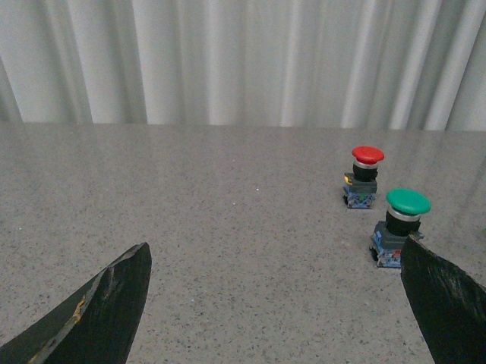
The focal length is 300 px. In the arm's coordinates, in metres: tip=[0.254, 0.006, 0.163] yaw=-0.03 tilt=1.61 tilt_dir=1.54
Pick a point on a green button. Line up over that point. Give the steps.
Green button: at (407, 201)
Spot straight below the gripper: below the image
Error right in the image ≈ 0.139 m
Error up in the image ≈ 0.153 m
Image right, in the arm's axes = (cos(yaw), sin(yaw)) = (cos(-0.03), sin(-0.03)) = (1.000, -0.030)
Image up, in the arm's axes = (-sin(yaw), cos(yaw)) = (0.030, 1.000)
Move = error right × image right + error up × image up = 0.139 × (1.000, -0.030) + 0.153 × (0.030, 1.000) = (0.144, 0.149) m
New position = tip + move = (0.254, 0.006) + (0.144, 0.149) = (0.398, 0.155) m
Distance to move = √(0.144² + 0.149²) = 0.207 m
Lined up before the move (within 0.02 m)? 0.207 ≥ 0.02, so no
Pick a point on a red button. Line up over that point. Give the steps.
Red button: at (367, 155)
Spot straight below the gripper: below the image
Error right in the image ≈ 0.142 m
Error up in the image ≈ 0.261 m
Image right, in the arm's axes = (cos(yaw), sin(yaw)) = (cos(-0.03), sin(-0.03)) = (1.000, -0.030)
Image up, in the arm's axes = (-sin(yaw), cos(yaw)) = (0.030, 1.000)
Move = error right × image right + error up × image up = 0.142 × (1.000, -0.030) + 0.261 × (0.030, 1.000) = (0.150, 0.257) m
New position = tip + move = (0.254, 0.006) + (0.150, 0.257) = (0.404, 0.263) m
Distance to move = √(0.150² + 0.257²) = 0.298 m
Lined up before the move (within 0.02 m)? 0.298 ≥ 0.02, so no
